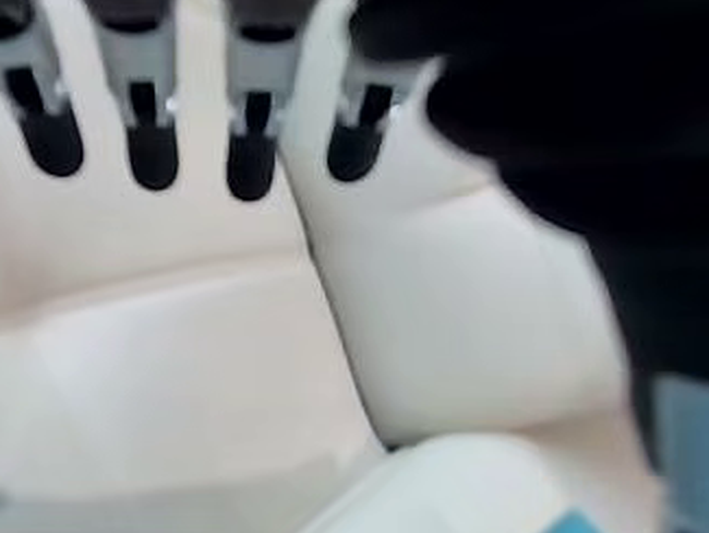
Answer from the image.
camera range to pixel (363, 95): 7.1 in
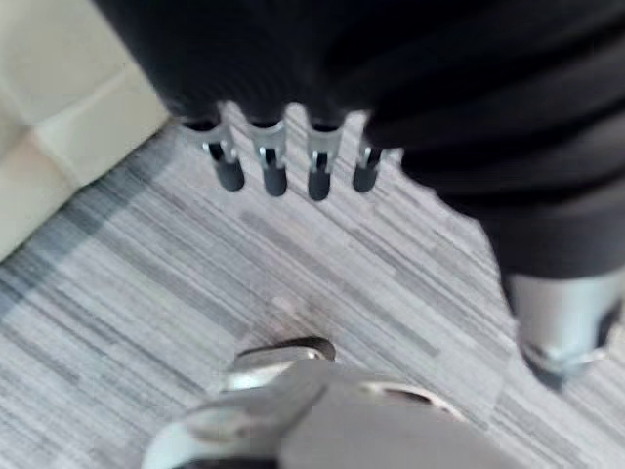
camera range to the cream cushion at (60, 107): 11.6 in
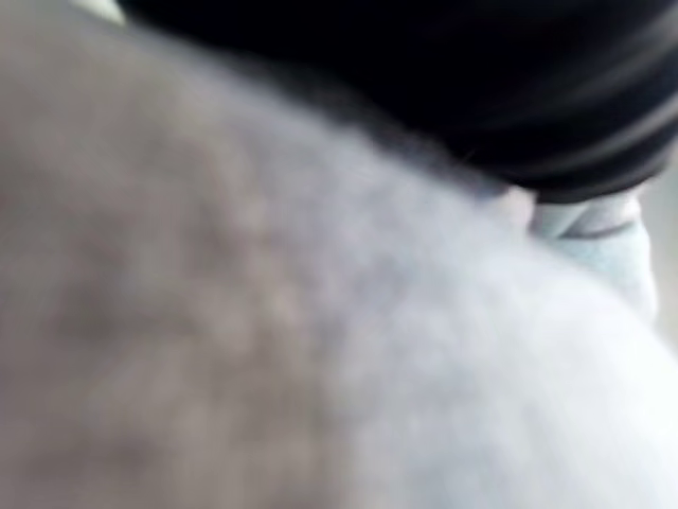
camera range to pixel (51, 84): 2.7 in
